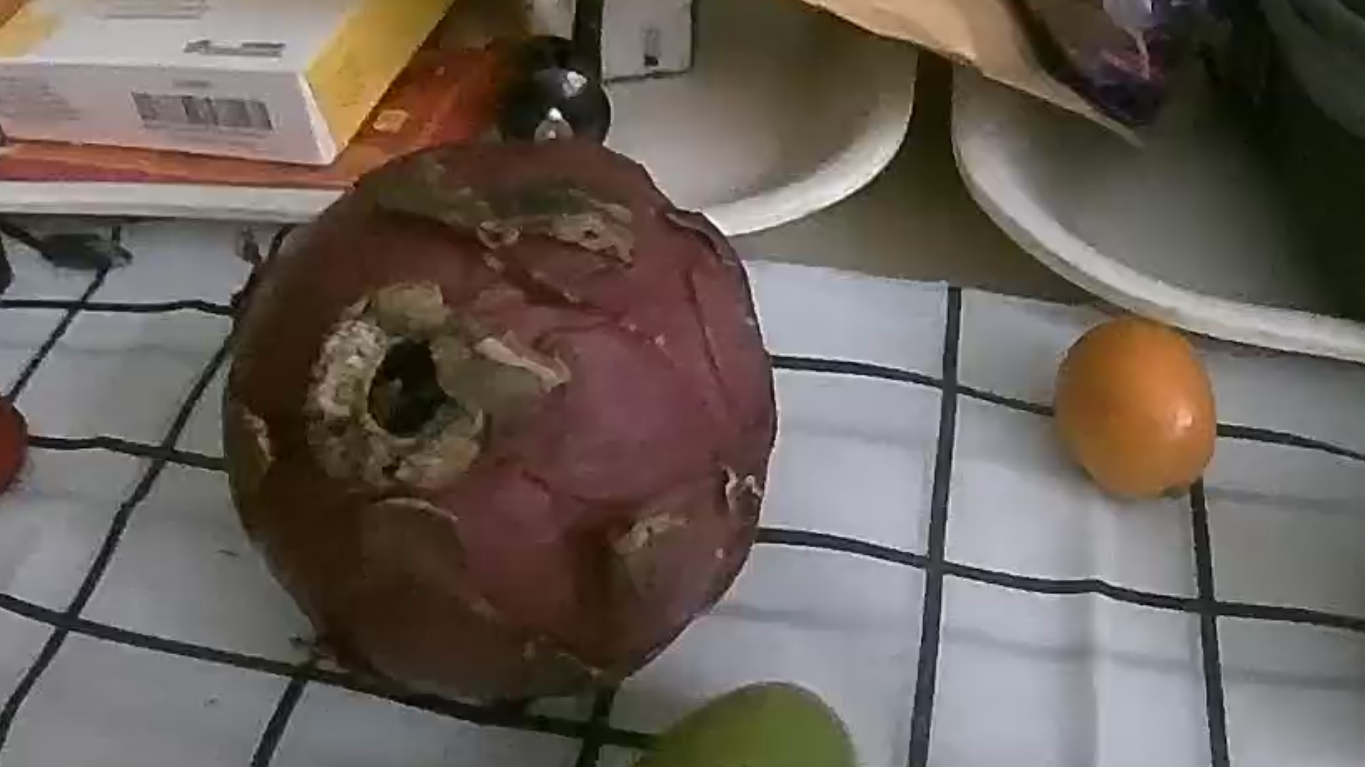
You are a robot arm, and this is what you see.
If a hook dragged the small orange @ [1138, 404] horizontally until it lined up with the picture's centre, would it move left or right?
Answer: Left.
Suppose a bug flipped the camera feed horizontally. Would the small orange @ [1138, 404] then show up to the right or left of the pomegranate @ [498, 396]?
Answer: Left.
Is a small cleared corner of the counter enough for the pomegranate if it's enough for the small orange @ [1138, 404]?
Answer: No.
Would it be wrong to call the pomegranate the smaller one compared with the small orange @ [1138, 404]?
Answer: Yes.
